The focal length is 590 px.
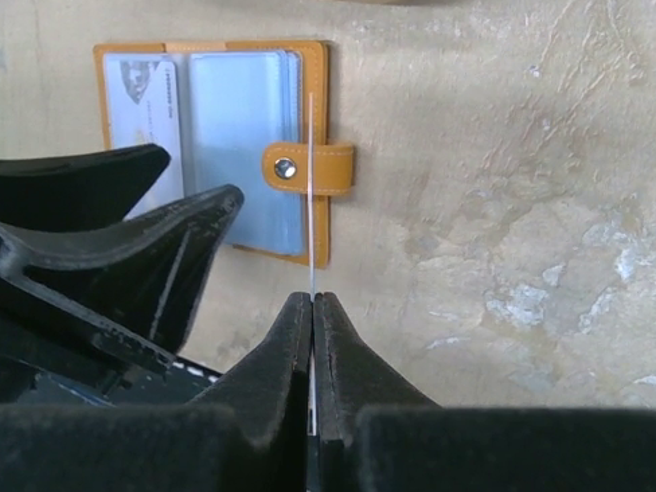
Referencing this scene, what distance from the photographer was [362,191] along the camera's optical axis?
261mm

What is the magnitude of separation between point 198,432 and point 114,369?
0.700 ft

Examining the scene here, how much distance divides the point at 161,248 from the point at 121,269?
0.022 metres

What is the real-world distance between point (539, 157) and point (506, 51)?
0.133 feet

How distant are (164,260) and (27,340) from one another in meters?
0.059

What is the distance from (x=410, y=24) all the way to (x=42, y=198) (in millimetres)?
166

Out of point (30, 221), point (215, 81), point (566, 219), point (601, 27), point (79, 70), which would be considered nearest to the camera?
point (601, 27)

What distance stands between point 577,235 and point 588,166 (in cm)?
2.6

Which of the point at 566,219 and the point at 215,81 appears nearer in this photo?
the point at 566,219

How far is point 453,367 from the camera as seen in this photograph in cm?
25.9

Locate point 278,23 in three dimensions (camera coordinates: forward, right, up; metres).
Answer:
(0.262, -0.022, 0.100)

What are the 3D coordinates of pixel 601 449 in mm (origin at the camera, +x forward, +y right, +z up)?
(32, 15, -11)

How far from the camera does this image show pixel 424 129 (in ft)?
0.777

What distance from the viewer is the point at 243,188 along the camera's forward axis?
285 mm

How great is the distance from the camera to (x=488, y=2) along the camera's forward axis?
21.0 centimetres

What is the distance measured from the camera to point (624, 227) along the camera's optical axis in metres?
0.205

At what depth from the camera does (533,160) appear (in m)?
0.216

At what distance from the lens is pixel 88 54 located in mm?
341

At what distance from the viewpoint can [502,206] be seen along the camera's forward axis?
227mm

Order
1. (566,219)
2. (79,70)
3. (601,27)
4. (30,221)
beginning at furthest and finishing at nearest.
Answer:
(79,70), (30,221), (566,219), (601,27)

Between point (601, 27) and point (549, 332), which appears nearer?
point (601, 27)

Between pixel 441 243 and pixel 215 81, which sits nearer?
pixel 441 243

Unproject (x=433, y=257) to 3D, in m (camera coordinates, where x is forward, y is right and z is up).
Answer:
(0.250, 0.045, -0.005)
